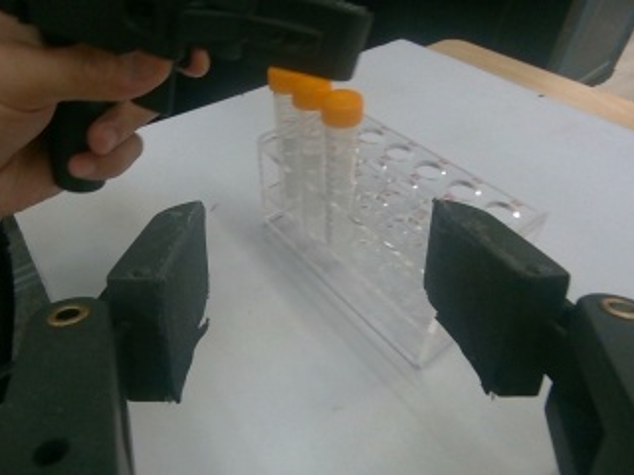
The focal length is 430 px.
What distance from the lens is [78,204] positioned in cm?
33.1

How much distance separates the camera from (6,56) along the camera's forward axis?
148mm

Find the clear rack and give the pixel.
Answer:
(401, 238)

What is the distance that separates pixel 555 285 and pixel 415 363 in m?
0.177

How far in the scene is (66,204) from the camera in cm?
33.1

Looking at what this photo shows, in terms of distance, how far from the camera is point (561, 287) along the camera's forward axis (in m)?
0.078

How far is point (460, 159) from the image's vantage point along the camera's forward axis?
15.07 inches

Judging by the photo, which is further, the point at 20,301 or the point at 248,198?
the point at 20,301

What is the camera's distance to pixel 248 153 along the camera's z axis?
385 mm

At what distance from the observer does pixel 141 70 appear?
0.153 meters

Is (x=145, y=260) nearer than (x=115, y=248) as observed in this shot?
Yes

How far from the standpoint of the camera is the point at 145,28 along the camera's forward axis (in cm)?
12.5

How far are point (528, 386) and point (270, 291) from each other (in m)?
0.203

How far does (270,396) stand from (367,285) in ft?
0.267

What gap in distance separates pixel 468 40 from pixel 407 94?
109.8cm

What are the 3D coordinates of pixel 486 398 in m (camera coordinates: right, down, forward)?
(0.088, 0.085, 0.231)

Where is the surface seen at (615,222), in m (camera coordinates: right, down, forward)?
(0.217, -0.011, 0.328)

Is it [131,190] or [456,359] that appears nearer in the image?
[456,359]
